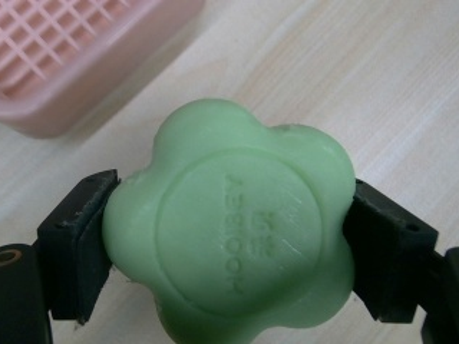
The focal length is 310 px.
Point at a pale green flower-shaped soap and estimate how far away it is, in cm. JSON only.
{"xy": [223, 218], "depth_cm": 6.9}
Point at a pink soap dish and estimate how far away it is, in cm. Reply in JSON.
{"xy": [32, 56], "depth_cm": 13.5}
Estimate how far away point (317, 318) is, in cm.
7.5
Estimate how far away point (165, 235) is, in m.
0.071
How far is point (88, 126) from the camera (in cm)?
15.1
